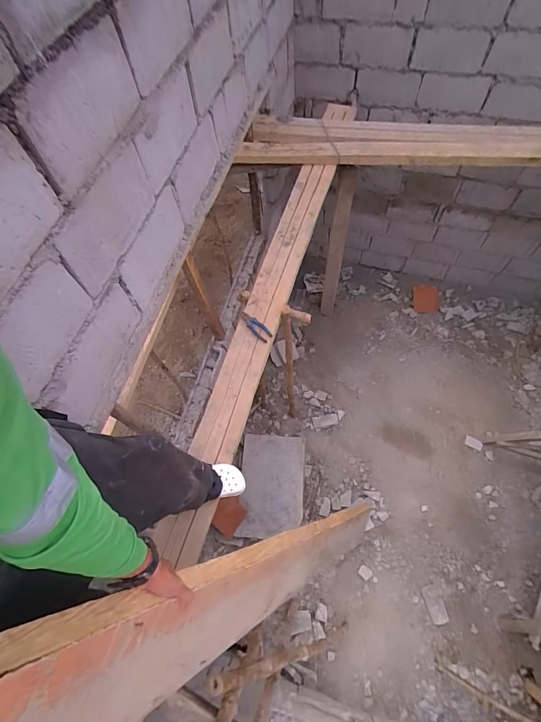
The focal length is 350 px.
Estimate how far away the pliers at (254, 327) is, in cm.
154.3
